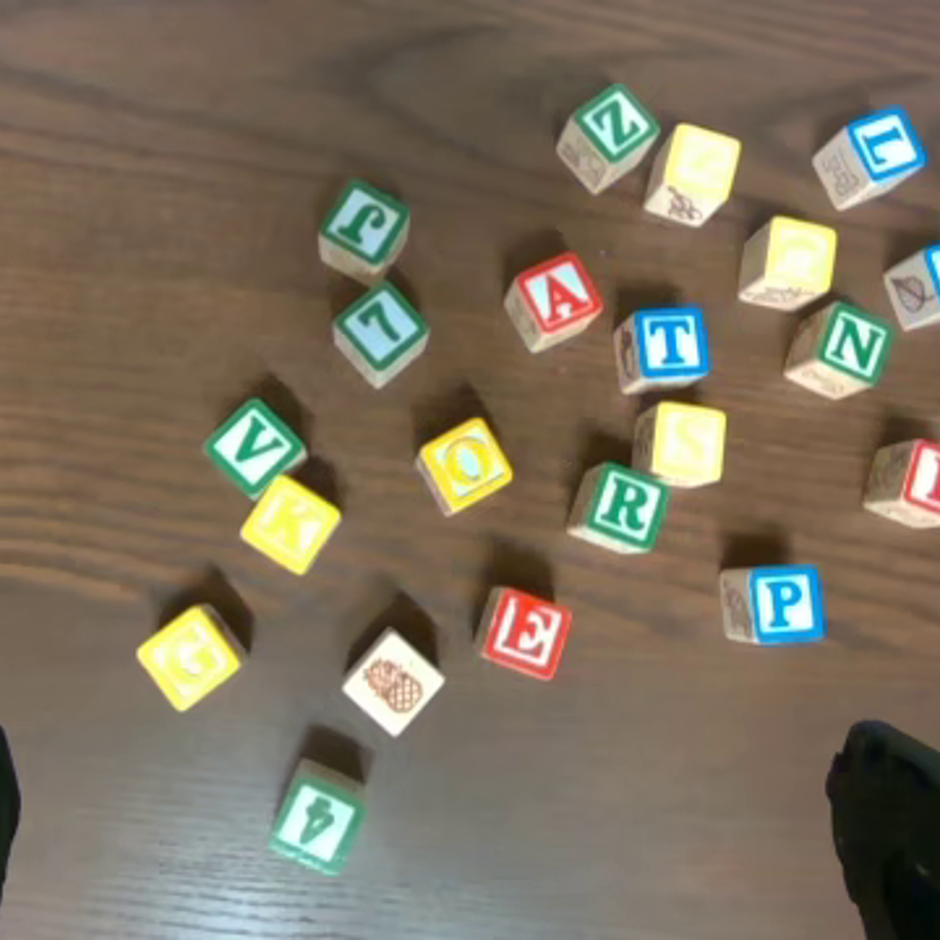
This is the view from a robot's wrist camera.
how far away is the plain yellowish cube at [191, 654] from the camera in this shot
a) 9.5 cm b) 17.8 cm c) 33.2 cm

c) 33.2 cm

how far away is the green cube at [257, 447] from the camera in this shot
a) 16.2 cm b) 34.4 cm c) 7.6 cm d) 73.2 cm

b) 34.4 cm

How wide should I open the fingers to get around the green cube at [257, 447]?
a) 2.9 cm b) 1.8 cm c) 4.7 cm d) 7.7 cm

a) 2.9 cm

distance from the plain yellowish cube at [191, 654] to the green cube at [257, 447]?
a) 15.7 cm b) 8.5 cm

b) 8.5 cm

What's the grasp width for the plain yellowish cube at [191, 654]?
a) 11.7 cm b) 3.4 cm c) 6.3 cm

b) 3.4 cm

